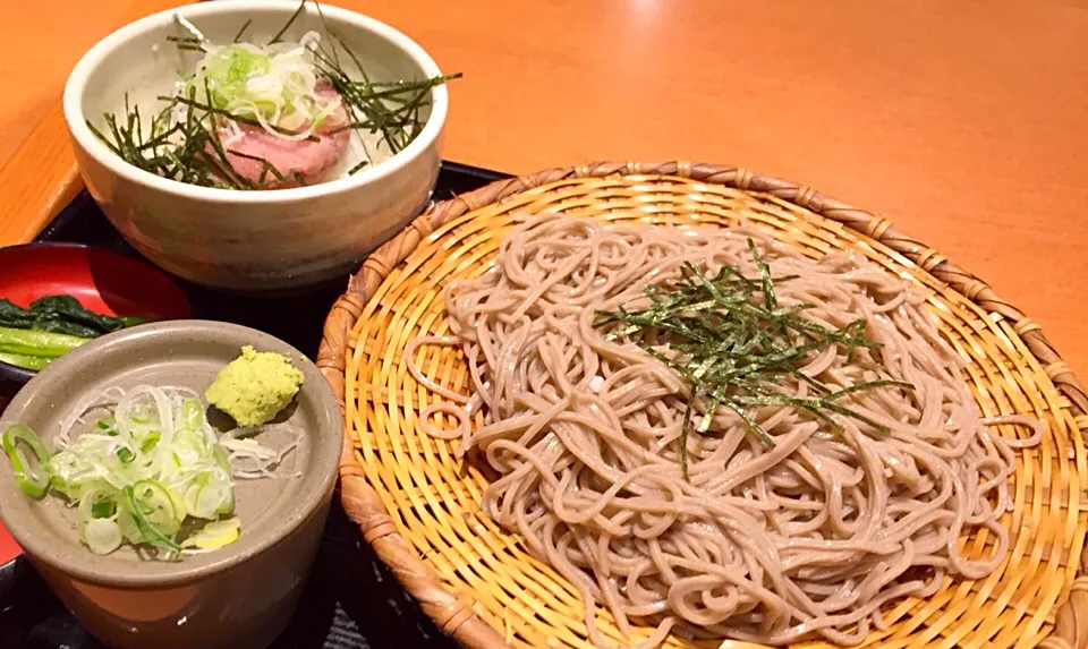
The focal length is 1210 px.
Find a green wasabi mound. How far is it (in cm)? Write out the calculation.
Pixel: (255, 386)
Edge pixels: (209, 402), (300, 372)
Size in the image = √((300 - 209)² + (402 - 372)²) = 96 px
Physical size ≈ 2.4 cm
Depth = focal length × physical size / size in the image = 1210 × 2.4 / 96 = 30.2 cm
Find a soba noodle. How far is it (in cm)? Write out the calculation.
Pixel: (738, 488)
Edge pixels: (411, 343), (1005, 538)
Size in the image = √((1005 - 411)² + (538 - 343)²) = 625 px
Physical size ≈ 17.8 cm
Depth = focal length × physical size / size in the image = 1210 × 17.8 / 625 = 34.5 cm
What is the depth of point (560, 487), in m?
0.337
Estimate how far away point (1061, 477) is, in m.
0.352
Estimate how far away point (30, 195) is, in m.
0.401
